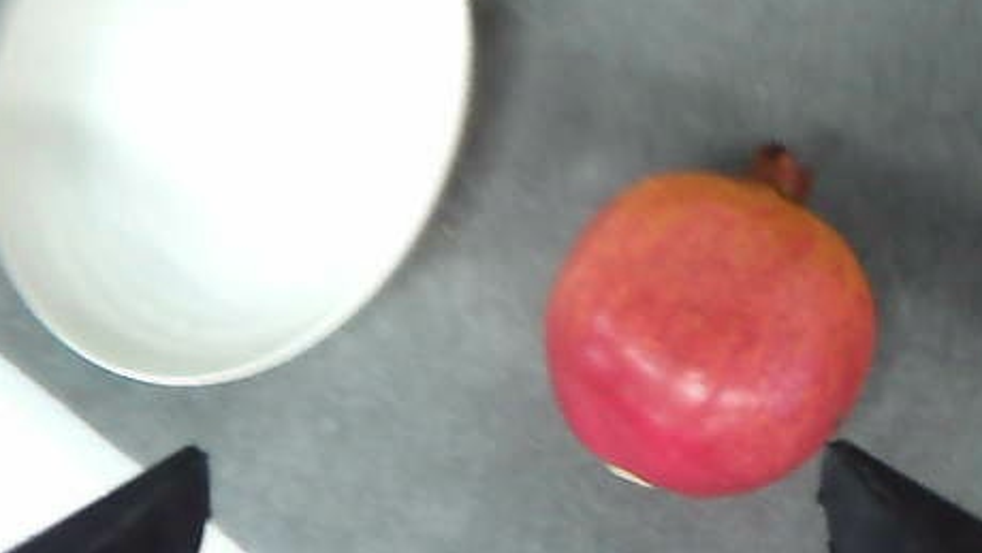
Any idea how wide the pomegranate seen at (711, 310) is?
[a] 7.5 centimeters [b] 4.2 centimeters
[a]
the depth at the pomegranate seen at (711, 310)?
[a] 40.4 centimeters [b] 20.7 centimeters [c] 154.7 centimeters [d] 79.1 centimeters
[b]
